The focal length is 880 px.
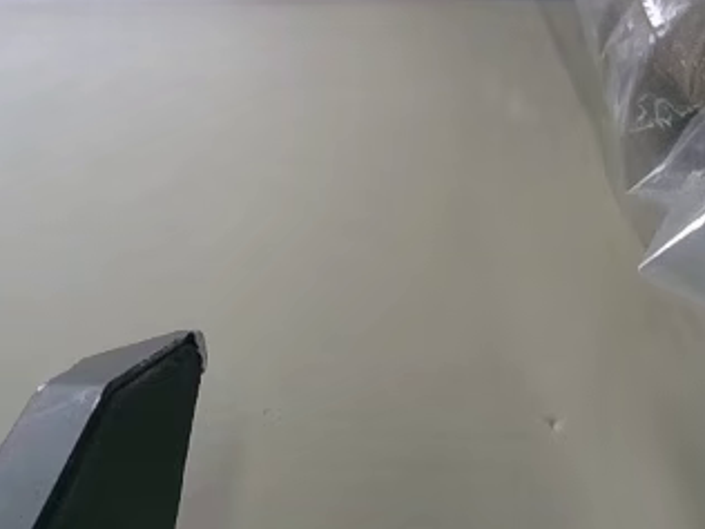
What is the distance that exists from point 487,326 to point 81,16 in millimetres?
161

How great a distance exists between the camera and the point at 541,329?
16.6 centimetres

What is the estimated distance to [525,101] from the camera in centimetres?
22.8

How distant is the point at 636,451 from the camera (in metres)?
0.14

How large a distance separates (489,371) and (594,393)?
19 millimetres

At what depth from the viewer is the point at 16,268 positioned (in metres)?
0.18

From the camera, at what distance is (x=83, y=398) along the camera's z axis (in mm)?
78

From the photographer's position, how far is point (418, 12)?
26.9 centimetres

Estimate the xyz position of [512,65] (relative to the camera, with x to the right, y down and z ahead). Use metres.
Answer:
(0.044, -0.054, 0.243)

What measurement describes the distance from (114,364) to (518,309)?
0.10m

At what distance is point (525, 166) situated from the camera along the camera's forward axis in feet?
0.68

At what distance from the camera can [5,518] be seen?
6.6 cm

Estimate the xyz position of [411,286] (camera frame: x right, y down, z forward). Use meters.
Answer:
(0.012, 0.005, 0.176)

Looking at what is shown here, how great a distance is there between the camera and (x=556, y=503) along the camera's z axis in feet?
0.45

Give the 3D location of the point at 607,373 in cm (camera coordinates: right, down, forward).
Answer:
(4.7, 2.0, 15.7)

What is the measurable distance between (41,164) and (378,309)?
0.09 metres
